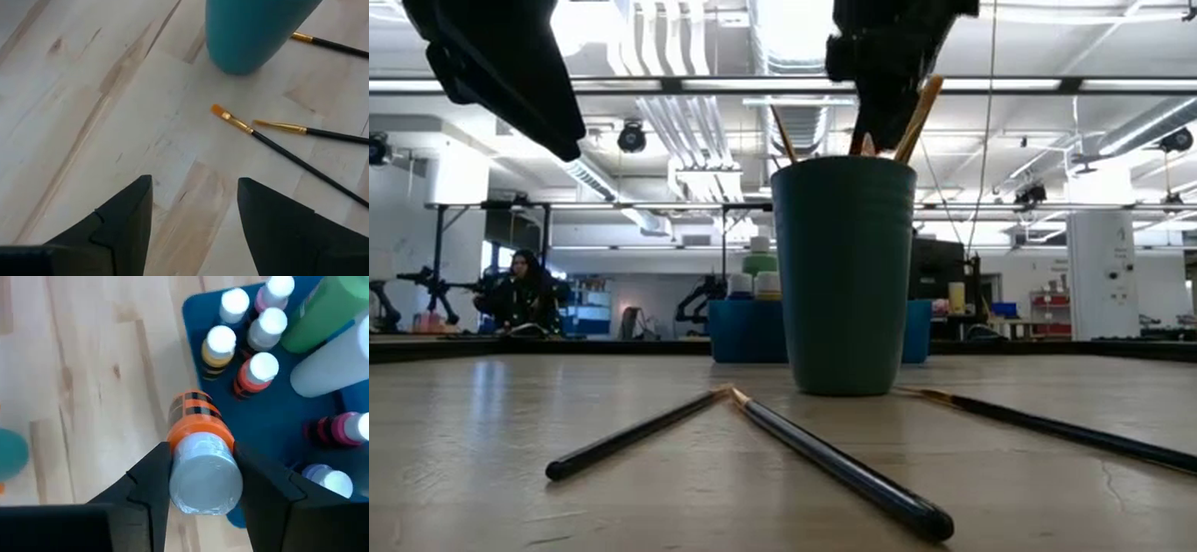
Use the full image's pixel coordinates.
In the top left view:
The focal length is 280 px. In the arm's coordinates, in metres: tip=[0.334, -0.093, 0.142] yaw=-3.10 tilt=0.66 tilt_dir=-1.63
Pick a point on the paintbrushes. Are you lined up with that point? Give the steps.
Paintbrushes: at (299, 157)
Going straight down, the gripper lands at: (170, 209)
Offset right in the image ≈ 0.112 m
Offset up in the image ≈ 0.044 m
Image right, in the arm's axes = (cos(yaw), sin(yaw)) = (cos(-3.10), sin(-3.10)) = (-0.999, -0.042)
Image up, in the arm's axes = (-sin(yaw), cos(yaw)) = (0.042, -0.999)
Move = offset right × image right + offset up × image up = 0.112 × (-0.999, -0.042) + 0.044 × (0.042, -0.999) = (-0.110, -0.049) m
Goal = tip + move = (0.334, -0.093) + (-0.110, -0.049) = (0.224, -0.142) m
Length of the move = √((-0.110)² + (-0.049)²) = 0.120 m
Lined up (within 0.02 m)? 0.120 ≥ 0.02, so no
